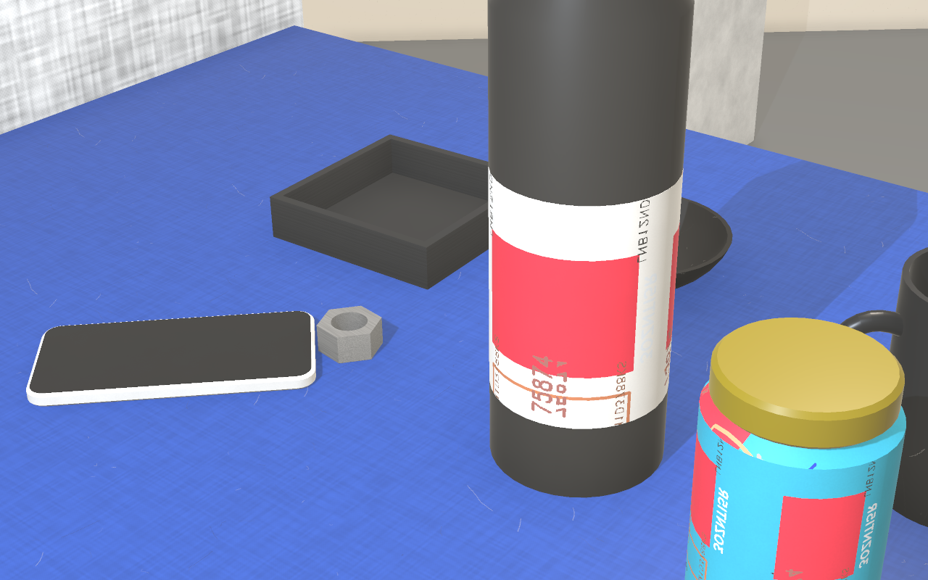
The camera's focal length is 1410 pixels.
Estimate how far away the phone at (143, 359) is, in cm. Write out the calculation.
Real size ≈ 15.4 cm
Opposite edges: (32, 367), (314, 348)
Apparent size = sqrt((314 - 32)^2 + (367 - 348)^2) = 283 px
Distance from the camera = focal length * real size / apparent size = 1410 * 15.4 / 283 = 76.7 cm
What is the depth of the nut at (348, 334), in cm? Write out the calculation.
Real size ≈ 3.6 cm
Opposite edges: (318, 337), (381, 331)
Apparent size = sqrt((381 - 318)^2 + (337 - 331)^2) = 63 px
Distance from the camera = focal length * real size / apparent size = 1410 * 3.6 / 63 = 80.6 cm
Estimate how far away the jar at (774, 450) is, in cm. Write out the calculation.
Real size ≈ 7.1 cm
Opposite edges: (696, 444), (900, 461)
Apparent size = sqrt((900 - 696)^2 + (461 - 444)^2) = 205 px
Distance from the camera = focal length * real size / apparent size = 1410 * 7.1 / 205 = 48.8 cm
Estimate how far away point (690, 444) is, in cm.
71.5
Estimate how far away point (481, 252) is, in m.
0.898
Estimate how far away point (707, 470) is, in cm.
50.8
